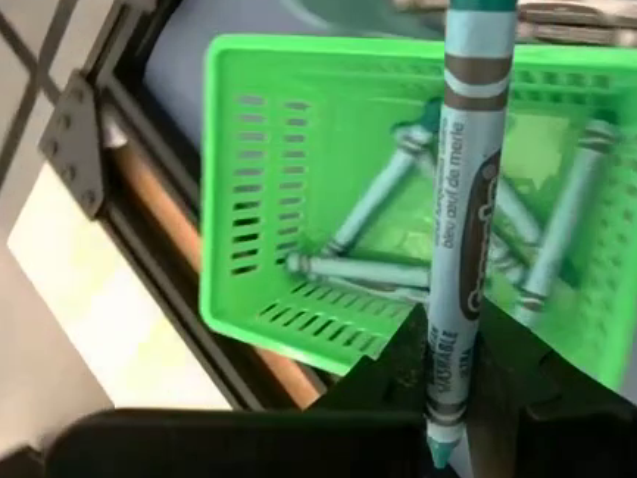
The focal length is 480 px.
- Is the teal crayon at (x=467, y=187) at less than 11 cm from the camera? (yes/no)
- yes
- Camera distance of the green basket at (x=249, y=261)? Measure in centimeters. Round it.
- 21 cm
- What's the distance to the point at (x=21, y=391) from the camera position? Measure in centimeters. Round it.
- 216 cm
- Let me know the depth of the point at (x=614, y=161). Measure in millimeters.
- 152 mm
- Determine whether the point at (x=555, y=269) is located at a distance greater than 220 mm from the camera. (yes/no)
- no
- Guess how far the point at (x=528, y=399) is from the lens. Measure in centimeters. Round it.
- 6 cm
